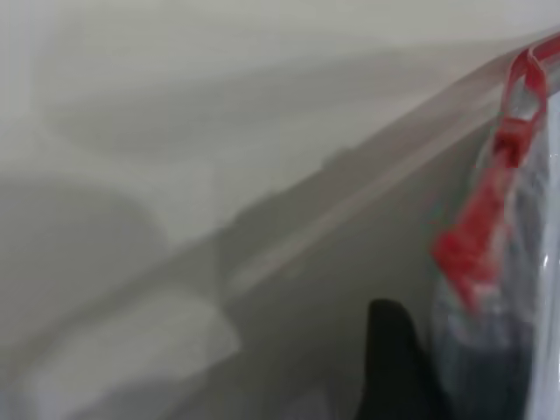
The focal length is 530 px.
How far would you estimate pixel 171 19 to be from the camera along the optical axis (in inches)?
5.08

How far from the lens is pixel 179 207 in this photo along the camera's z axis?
0.12 meters

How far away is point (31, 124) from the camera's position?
0.350 ft

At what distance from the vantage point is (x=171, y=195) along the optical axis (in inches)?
4.89

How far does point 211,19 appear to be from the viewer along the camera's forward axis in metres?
0.14

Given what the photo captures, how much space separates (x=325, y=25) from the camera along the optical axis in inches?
6.48

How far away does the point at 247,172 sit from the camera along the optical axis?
0.14 meters

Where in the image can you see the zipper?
(481, 237)

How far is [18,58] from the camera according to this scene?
107 millimetres
